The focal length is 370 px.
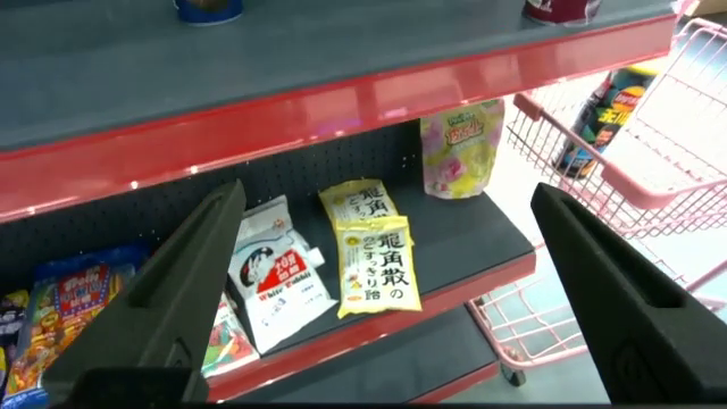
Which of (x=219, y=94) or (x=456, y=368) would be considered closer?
(x=219, y=94)

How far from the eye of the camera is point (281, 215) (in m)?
0.657

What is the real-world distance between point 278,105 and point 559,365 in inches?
43.80

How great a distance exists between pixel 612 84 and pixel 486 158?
9.18 inches

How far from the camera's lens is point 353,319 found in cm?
57.9

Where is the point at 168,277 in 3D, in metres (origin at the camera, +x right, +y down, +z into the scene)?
(-0.044, 0.015, 0.084)

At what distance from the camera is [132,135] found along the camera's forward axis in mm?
245

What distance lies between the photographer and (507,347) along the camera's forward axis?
94.6cm

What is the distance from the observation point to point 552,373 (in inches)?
40.41

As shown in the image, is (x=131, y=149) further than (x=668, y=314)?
Yes

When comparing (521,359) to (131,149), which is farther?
(521,359)

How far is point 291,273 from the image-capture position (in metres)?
0.593

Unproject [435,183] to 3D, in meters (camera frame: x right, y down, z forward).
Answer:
(0.146, -0.057, 0.741)

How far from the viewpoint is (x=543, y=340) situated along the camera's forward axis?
1.074 metres

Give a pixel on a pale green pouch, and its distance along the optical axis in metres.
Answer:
(461, 148), 0.700 metres

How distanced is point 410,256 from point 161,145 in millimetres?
455

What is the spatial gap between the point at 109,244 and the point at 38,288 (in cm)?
11.2

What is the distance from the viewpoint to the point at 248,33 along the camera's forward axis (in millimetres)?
333
